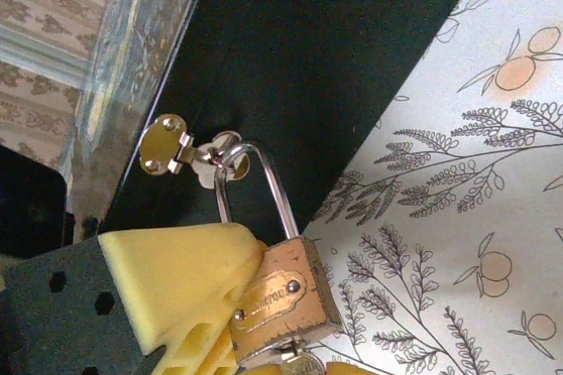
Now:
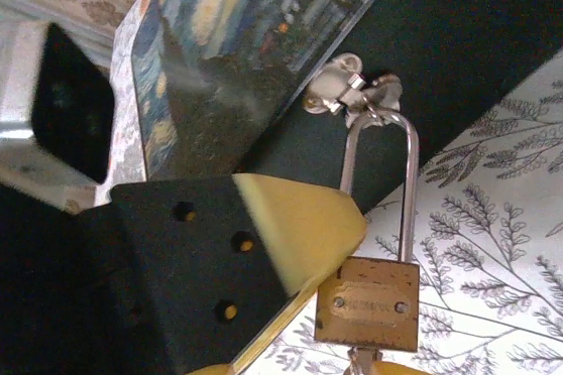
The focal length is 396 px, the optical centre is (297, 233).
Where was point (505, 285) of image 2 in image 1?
[414, 338]
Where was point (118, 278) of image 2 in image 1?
moved
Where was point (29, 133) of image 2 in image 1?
out of view
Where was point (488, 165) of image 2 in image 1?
[402, 202]
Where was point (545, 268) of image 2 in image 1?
[452, 321]
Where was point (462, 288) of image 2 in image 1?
[374, 339]
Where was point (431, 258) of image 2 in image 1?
[347, 303]
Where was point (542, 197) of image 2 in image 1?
[451, 239]
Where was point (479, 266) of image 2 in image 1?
[390, 315]
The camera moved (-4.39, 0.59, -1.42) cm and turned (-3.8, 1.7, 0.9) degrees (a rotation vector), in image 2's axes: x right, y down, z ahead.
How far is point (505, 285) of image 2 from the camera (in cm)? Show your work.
Same point in image 1: (414, 338)
Lens distortion: small
Corrected for the turn = (414, 338) rotated by (3.8, -1.7, -0.9) degrees = (401, 308)
Disparity in x = 401 − 505 = -104 px
Pixels from centre = 401 − 297 = 104 px
Depth = (focal length × move right − pixels from centre × move ahead) ÷ disparity = (396 × (-4.39) − 104 × (-1.42)) ÷ (-104) = (-1738.44 − (-147.68)) ÷ (-104) = -1590.76 ÷ (-104) = 15.3 cm
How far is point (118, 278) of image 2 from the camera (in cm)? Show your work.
Same point in image 1: it moved, so can't triangulate
Depth by eye ≈ 10.2 cm
